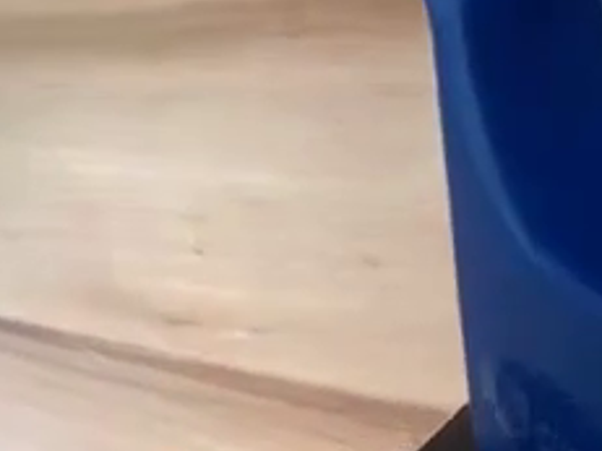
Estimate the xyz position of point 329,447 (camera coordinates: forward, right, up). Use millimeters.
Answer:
(185, 7, -48)

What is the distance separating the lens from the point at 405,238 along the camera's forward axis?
0.16m

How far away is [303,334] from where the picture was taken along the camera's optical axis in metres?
0.18

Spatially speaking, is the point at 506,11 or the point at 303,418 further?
the point at 303,418

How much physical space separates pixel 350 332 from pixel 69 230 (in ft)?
0.24

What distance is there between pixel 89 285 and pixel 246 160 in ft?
0.20

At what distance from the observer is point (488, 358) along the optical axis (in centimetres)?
7.5

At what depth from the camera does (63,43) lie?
187 millimetres

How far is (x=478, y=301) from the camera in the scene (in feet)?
0.24

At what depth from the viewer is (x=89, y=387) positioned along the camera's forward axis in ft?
0.73

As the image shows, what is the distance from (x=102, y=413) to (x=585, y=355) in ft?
0.58

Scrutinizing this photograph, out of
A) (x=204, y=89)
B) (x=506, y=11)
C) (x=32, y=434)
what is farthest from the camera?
(x=32, y=434)

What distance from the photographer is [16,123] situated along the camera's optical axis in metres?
0.20

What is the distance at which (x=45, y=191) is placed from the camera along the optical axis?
0.21 metres

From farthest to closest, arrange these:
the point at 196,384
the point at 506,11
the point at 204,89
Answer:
the point at 196,384
the point at 204,89
the point at 506,11

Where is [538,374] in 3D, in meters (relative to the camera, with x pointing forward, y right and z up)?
(0.070, 0.020, -0.013)

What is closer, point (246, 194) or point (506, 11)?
point (506, 11)

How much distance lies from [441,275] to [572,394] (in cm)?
8.6

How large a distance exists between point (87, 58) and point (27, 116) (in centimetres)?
2.4

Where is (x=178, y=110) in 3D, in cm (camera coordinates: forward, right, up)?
(17.6, -2.2, 2.2)

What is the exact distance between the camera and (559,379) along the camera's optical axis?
6.8 centimetres

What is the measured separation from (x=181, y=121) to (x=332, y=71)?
0.122 ft
